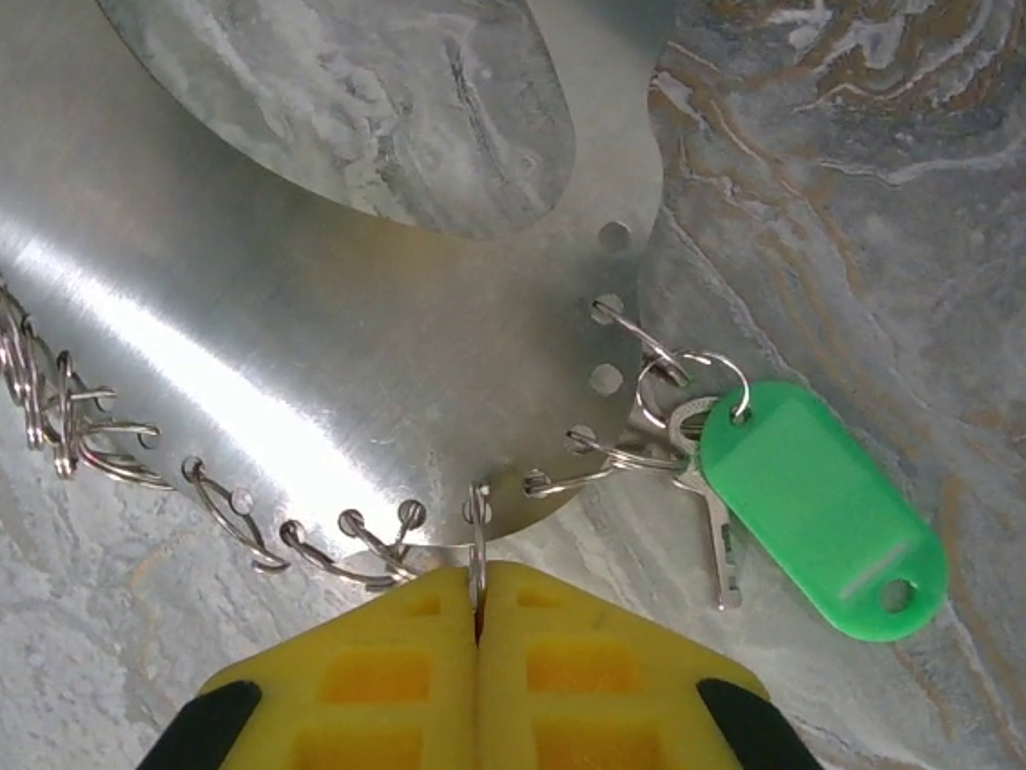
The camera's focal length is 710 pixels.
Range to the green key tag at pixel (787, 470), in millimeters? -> 112 millimeters
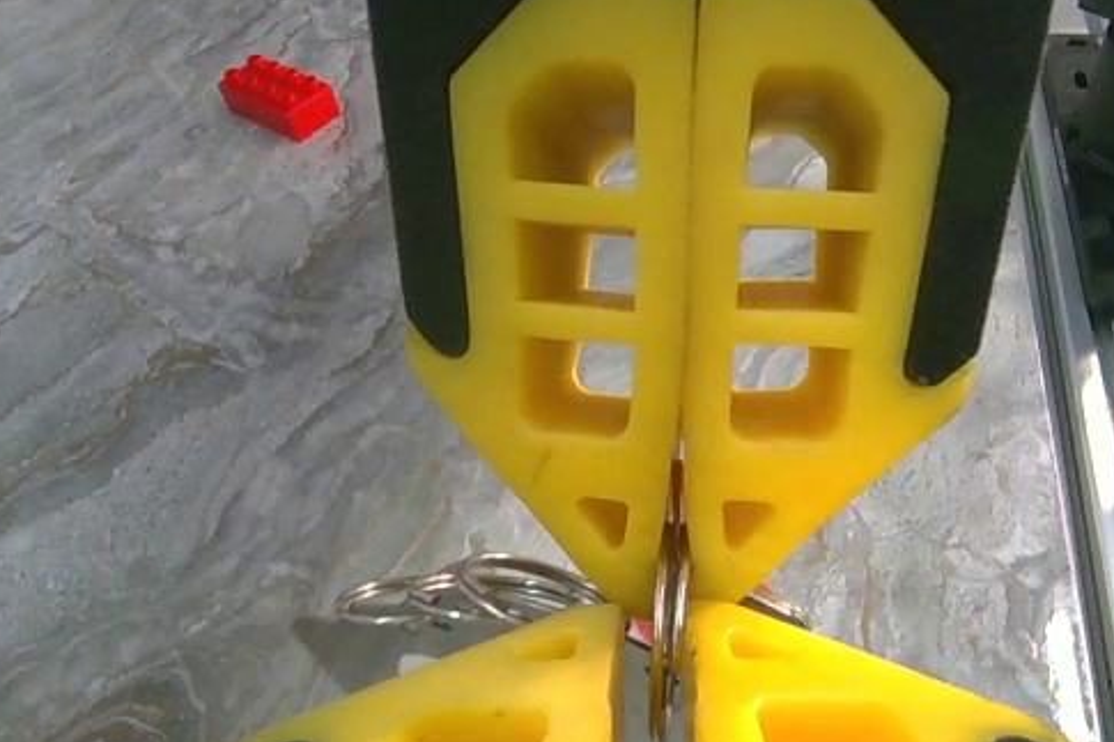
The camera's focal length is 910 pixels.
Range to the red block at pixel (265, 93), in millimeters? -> 489 millimeters
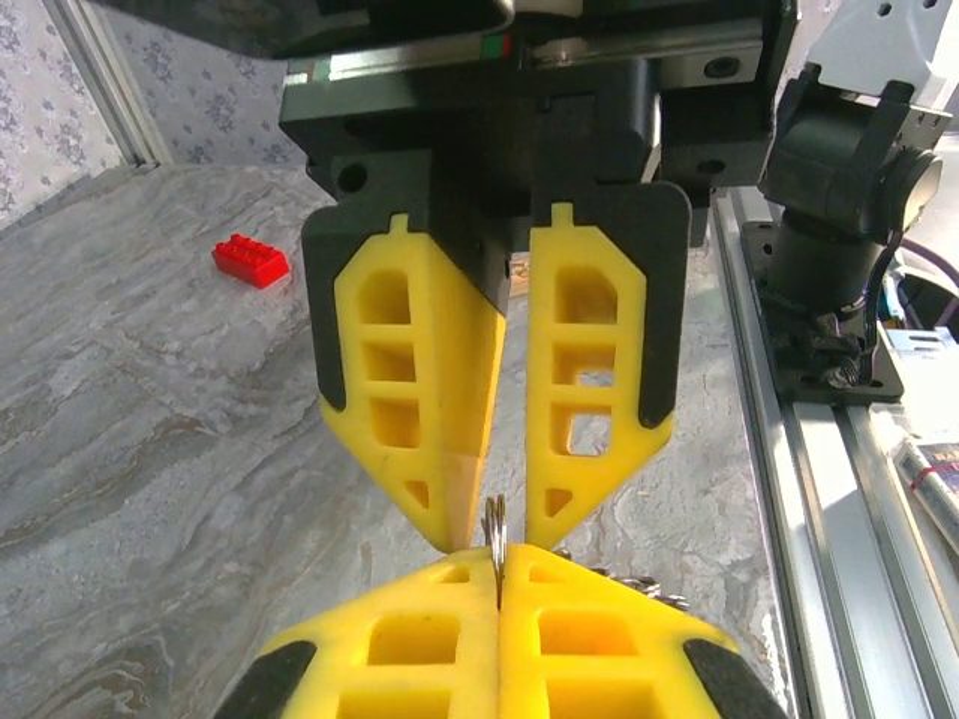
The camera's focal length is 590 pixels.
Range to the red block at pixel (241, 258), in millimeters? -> 494 millimeters
